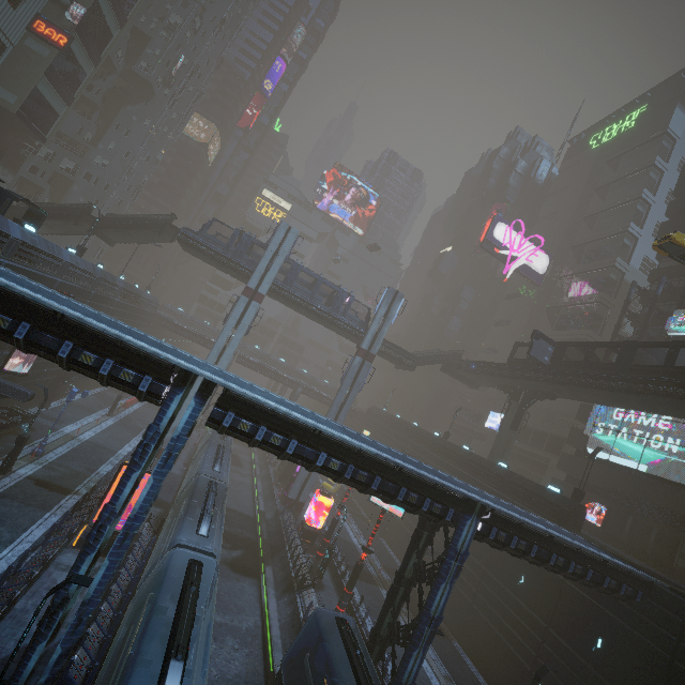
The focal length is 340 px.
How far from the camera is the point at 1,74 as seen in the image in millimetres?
34156

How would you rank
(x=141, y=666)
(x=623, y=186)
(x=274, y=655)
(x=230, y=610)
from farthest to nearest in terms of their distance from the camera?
(x=623, y=186) → (x=230, y=610) → (x=274, y=655) → (x=141, y=666)

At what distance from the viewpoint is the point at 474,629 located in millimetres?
26797

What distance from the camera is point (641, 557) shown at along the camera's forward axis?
28297 mm

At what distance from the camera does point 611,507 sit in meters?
31.7

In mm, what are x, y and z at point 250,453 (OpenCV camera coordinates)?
(-14328, 17344, 53625)

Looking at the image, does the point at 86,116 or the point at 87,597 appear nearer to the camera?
the point at 87,597

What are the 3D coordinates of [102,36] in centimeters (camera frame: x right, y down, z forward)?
(-2828, -3597, 4031)

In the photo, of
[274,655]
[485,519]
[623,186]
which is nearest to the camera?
[485,519]

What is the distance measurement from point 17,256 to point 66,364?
593 inches

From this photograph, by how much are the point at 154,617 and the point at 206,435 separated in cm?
2663

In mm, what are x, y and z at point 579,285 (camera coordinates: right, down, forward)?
(37616, -9086, 54344)

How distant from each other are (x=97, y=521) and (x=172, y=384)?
5.22 metres

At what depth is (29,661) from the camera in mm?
11195

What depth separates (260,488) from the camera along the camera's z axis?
130ft

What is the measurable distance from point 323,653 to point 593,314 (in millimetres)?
54068

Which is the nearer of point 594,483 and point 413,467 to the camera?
point 413,467

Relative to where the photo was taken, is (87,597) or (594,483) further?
(594,483)

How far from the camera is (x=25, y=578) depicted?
1470 centimetres

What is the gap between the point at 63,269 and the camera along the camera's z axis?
84.6ft

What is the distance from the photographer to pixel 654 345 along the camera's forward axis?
25469 mm

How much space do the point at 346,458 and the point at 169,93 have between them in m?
65.6

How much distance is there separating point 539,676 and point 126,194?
74642 mm
